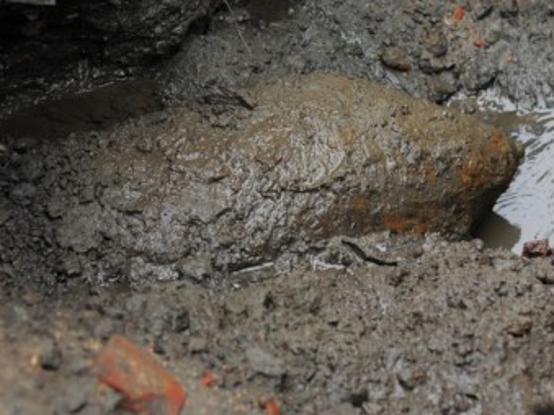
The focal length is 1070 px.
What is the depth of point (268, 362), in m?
3.258
